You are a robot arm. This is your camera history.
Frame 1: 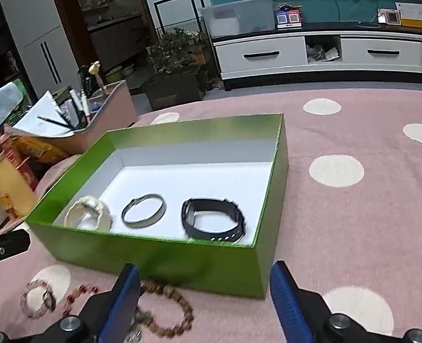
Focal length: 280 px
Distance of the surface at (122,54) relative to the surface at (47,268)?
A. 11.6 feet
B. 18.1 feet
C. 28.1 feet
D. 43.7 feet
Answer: A
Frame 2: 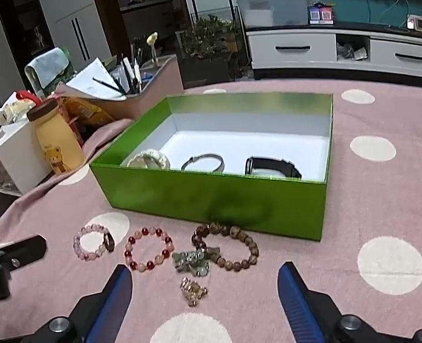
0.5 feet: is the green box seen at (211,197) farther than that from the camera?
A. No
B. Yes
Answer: B
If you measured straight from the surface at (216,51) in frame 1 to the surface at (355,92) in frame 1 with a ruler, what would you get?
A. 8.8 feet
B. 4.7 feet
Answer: B
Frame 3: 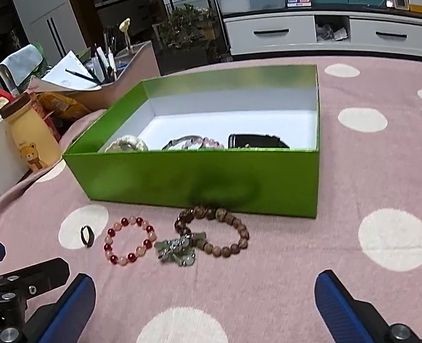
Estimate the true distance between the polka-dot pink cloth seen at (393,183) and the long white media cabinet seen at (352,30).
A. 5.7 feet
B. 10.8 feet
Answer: A
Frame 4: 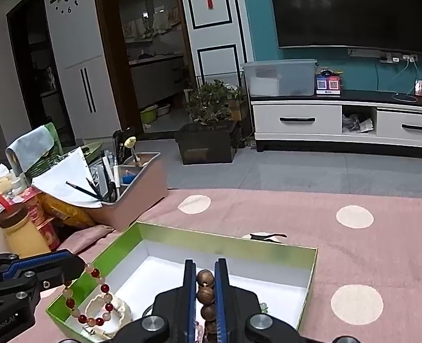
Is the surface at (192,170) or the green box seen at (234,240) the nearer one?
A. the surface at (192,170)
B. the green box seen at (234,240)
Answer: B
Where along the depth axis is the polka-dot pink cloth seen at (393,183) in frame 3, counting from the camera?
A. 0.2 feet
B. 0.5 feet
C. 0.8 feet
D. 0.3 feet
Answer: C
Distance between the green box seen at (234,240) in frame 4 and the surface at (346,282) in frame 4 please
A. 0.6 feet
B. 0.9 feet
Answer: A
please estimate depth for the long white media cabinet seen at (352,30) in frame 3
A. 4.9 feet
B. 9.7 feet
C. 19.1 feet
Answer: A
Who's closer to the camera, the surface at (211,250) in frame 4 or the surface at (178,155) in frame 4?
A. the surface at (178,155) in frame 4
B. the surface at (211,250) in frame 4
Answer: B
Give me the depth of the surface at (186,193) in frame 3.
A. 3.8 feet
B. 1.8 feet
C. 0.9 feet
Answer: C
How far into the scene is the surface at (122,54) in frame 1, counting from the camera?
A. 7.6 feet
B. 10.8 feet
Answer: B
